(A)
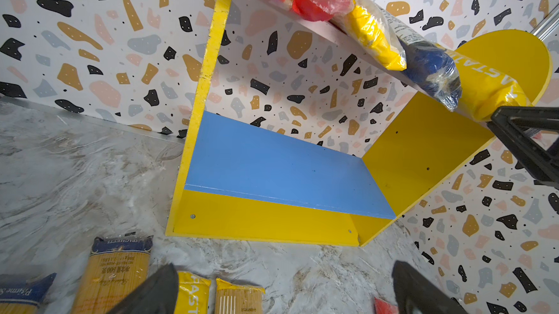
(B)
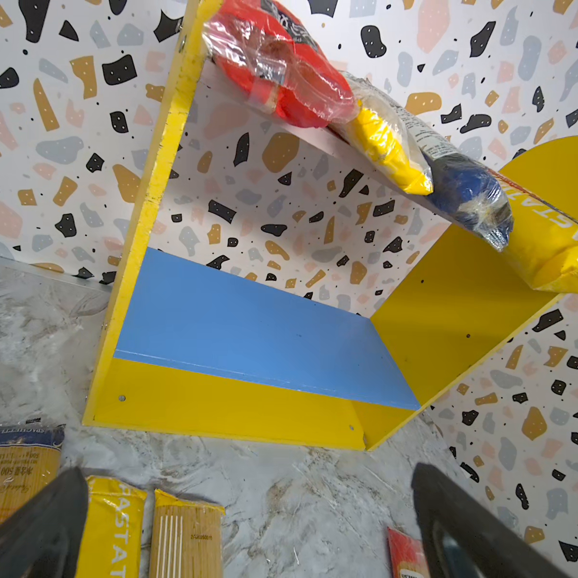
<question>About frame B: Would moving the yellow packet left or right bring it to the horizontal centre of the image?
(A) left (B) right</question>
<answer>(B) right</answer>
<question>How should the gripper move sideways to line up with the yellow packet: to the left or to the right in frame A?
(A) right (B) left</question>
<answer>(A) right</answer>
